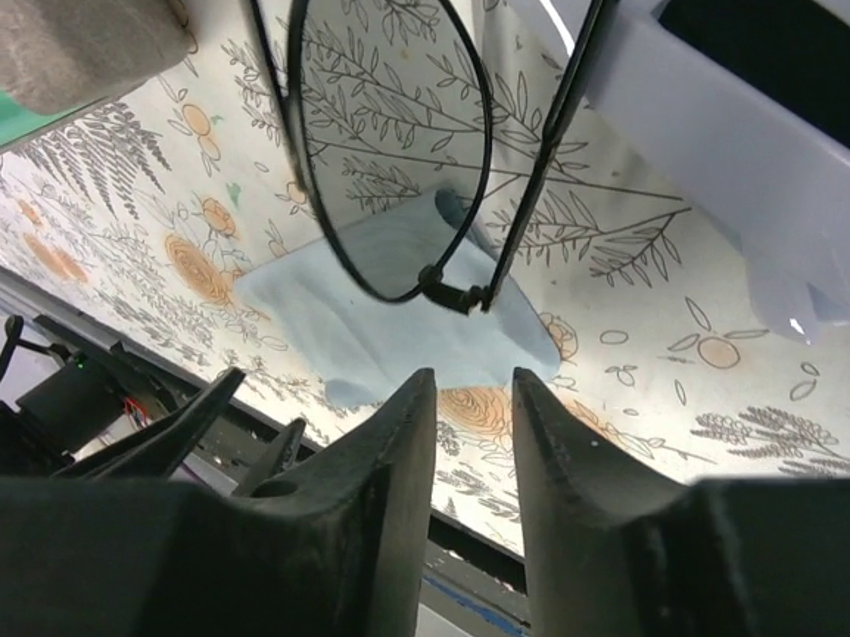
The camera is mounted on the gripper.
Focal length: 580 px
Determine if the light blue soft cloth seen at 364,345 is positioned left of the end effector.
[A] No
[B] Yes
[B]
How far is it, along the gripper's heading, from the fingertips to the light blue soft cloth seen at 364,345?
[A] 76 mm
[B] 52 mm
[B]
